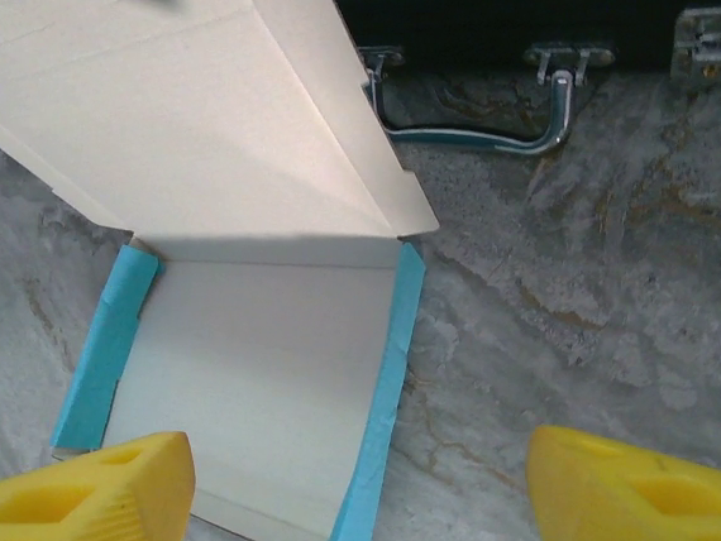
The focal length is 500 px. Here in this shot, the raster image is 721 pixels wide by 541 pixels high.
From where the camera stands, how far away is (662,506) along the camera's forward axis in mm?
74

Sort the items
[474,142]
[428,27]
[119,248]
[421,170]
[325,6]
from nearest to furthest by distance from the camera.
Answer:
[325,6] → [428,27] → [474,142] → [421,170] → [119,248]

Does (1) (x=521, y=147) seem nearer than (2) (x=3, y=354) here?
Yes

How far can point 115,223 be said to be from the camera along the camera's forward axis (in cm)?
30.5

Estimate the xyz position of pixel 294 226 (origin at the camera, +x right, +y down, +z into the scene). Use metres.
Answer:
(-0.032, -0.021, 0.239)

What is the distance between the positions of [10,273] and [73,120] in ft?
0.964

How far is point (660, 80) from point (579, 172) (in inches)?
1.96

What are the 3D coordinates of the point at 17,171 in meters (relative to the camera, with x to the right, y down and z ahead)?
(-0.331, -0.096, 0.467)

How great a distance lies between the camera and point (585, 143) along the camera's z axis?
0.718 ft

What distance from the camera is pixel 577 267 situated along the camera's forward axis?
8.27 inches

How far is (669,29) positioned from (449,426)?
0.176m

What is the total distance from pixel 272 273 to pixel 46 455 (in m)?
0.232

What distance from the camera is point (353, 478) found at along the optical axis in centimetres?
19.8

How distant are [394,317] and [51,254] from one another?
1.098ft

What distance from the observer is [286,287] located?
0.280 m

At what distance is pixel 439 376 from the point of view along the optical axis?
22.9 cm

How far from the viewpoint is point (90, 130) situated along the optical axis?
219 mm

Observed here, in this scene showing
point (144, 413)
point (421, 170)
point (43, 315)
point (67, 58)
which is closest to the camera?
point (67, 58)

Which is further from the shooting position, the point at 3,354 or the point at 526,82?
the point at 3,354

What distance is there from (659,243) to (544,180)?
0.178ft

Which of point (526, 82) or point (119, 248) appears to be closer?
point (526, 82)

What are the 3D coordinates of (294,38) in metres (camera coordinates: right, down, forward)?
(-0.019, -0.067, 0.141)

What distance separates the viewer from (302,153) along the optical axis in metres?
0.185
